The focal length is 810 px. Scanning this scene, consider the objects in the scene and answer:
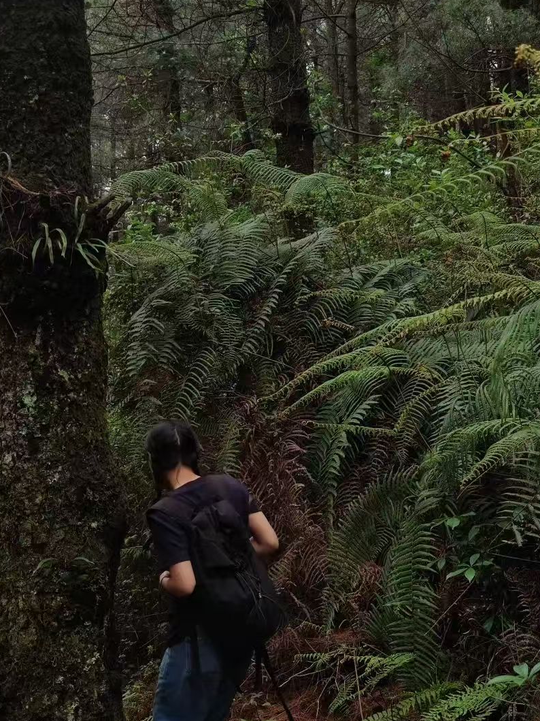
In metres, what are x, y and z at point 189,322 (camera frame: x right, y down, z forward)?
(-0.59, -0.28, 5.95)

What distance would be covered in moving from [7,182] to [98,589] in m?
1.77

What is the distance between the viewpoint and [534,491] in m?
3.72

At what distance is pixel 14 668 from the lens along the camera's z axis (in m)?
3.39

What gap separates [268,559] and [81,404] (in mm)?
1083

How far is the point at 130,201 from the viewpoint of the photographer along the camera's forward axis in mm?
3741

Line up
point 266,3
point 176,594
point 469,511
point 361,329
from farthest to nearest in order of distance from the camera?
point 266,3
point 361,329
point 469,511
point 176,594

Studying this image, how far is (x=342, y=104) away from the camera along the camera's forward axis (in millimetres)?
15895

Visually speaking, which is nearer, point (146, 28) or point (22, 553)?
point (22, 553)

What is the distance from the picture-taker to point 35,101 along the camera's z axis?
3.54 m

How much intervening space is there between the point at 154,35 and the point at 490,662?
449 inches

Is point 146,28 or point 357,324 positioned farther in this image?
point 146,28

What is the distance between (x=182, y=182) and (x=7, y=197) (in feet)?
12.1

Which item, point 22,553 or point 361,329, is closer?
point 22,553

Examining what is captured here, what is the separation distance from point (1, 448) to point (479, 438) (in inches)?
89.6

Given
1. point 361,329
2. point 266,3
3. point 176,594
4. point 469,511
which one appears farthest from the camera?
point 266,3

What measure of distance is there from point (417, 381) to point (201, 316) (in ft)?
5.76

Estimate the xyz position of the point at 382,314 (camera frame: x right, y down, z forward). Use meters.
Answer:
(0.81, -0.33, 5.85)

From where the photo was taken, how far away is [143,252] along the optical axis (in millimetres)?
6177

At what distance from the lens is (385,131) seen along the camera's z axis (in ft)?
41.5

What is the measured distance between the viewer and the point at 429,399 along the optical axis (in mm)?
4914

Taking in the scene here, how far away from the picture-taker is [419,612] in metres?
3.84

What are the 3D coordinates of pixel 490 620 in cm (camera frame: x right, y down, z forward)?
(100, 118, 367)
